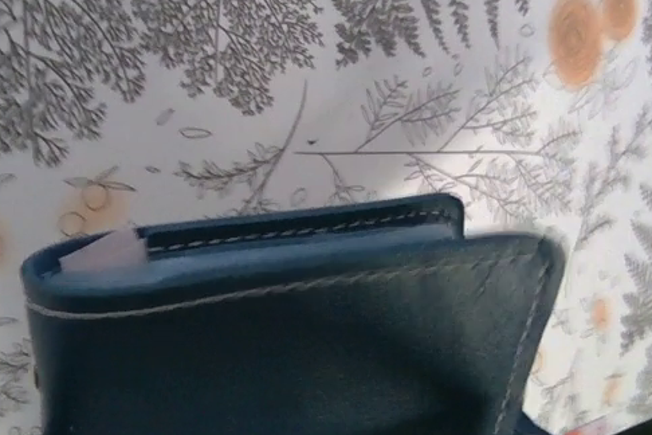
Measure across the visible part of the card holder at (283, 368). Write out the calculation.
Physical size ~ 7.5 cm
Edge pixels: (42, 388), (522, 388)
Size in pixels = 522 - 42 = 480 px
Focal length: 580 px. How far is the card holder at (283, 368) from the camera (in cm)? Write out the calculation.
Distance from the camera = focal length * physical size / size in pixels = 580 * 7.5 / 480 = 9.1 cm
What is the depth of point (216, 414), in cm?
8.5
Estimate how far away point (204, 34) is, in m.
0.158
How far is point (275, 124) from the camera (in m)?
0.173
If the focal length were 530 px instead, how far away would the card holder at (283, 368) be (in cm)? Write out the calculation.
Distance from the camera = focal length * physical size / size in pixels = 530 * 7.5 / 480 = 8.3 cm
